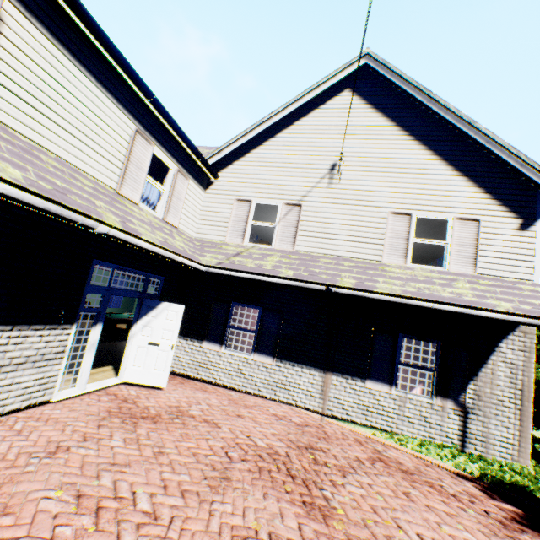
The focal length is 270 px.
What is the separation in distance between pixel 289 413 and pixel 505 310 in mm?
5648

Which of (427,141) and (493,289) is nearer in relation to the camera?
(493,289)

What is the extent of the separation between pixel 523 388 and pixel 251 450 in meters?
6.80

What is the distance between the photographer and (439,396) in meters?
6.98

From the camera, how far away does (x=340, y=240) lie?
831 cm

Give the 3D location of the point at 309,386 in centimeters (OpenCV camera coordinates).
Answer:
(113, 334, 776)

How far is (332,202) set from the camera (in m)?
8.59

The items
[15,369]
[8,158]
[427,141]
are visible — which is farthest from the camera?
[427,141]

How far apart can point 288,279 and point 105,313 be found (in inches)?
177

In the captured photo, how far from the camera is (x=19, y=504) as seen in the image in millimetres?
2934

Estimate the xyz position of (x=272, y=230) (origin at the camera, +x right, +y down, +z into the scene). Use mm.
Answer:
(161, -2133, 14680)

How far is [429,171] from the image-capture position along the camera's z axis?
8070 millimetres

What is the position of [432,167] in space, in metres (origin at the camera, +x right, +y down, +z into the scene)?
(4.86, -3.07, 8.08)

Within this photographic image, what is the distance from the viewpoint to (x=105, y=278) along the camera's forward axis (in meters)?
18.2

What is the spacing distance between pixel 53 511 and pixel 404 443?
6.87 meters

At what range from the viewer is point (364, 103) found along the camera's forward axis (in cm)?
895

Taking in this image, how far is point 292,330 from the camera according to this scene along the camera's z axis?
8.16 metres

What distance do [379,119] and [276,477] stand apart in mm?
9904

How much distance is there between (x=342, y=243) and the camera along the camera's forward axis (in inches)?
326

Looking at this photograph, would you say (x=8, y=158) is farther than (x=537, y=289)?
No

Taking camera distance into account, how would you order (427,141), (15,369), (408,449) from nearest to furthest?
(15,369) < (408,449) < (427,141)

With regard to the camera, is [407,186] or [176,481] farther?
[407,186]

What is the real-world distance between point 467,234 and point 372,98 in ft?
17.5
